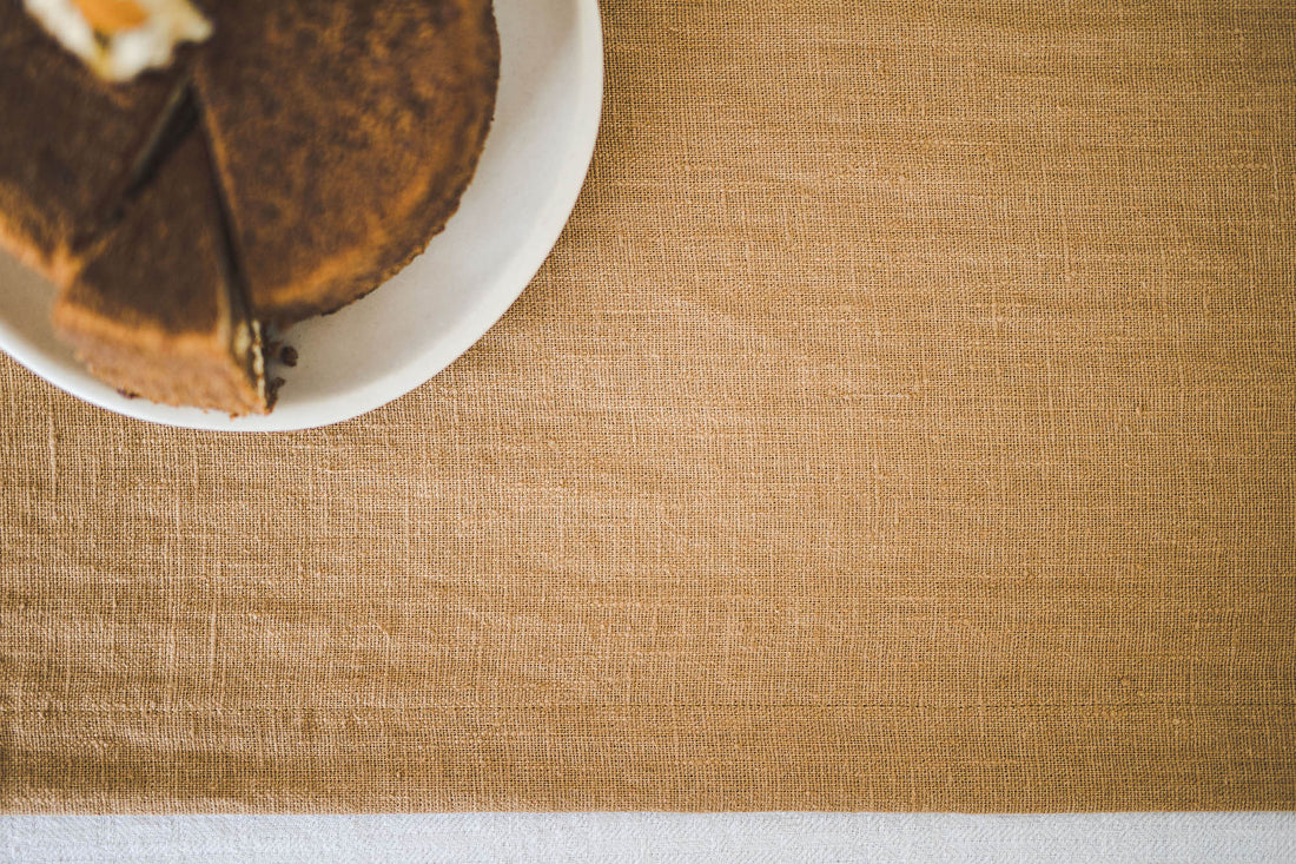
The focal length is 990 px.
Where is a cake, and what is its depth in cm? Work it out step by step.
Pixel: (177, 315)
Opposite edges: (179, 403), (184, 137)
Size in pixels = √((184 − 179)² + (403 − 137)²) = 266 px
Real size ≈ 8.5 cm
Depth = focal length × real size ÷ size in pixels = 990 × 8.5 ÷ 266 = 31.6 cm
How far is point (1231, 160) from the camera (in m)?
0.397
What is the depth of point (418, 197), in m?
0.326
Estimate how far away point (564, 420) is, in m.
0.391
